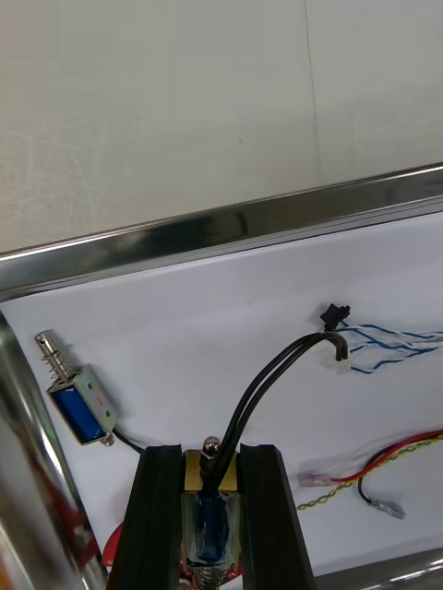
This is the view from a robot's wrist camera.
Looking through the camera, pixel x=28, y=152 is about 5in away.
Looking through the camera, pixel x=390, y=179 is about 5in away.
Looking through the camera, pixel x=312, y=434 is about 7in away.
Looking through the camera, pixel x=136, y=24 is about 5in away.
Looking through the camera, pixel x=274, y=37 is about 5in away.
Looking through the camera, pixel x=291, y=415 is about 7in away.
